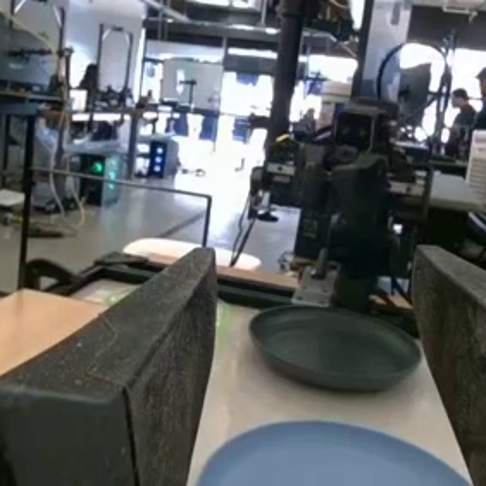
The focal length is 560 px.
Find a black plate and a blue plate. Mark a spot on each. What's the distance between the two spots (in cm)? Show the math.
Black plate: at (333, 348), depth ≈ 65.9 cm
Blue plate: at (293, 452), depth ≈ 42.9 cm
Gap across the image ≈ 5.9 cm
Depth gap = 65.9 - 42.9 = 23.0 cm
Total distance = sqrt(gap across the image^2 + depth gap^2) = sqrt(5.9^2 + 23.0^2) = 23.7 cm
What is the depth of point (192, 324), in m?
0.083
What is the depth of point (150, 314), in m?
0.075
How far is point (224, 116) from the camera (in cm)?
477.6
